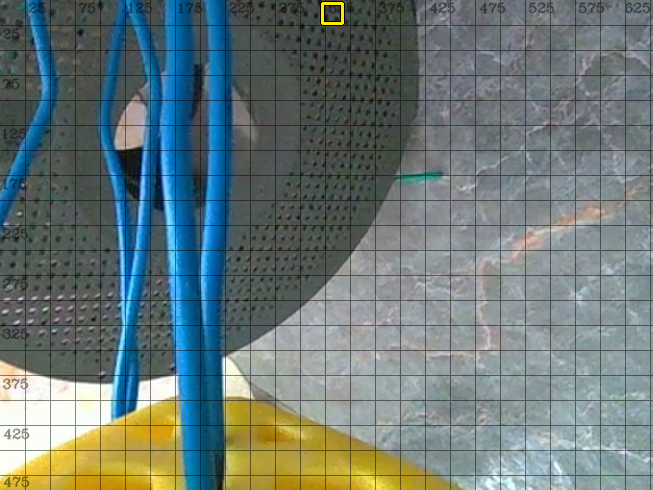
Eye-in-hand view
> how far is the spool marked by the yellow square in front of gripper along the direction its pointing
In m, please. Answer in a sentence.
Looking down the gripper's axis, the fingertips are behind the spool marked by the yellow square by 0.174 m.
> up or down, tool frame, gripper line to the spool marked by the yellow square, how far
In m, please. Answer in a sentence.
Viewed through the wrist-mounted camera, the spool marked by the yellow square is displaced vertically from the gripper's boresight by 0.014 m up.
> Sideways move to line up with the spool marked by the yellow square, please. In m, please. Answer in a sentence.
The off-center distance of the spool marked by the yellow square from the gripper centerline is 0.037 m right.
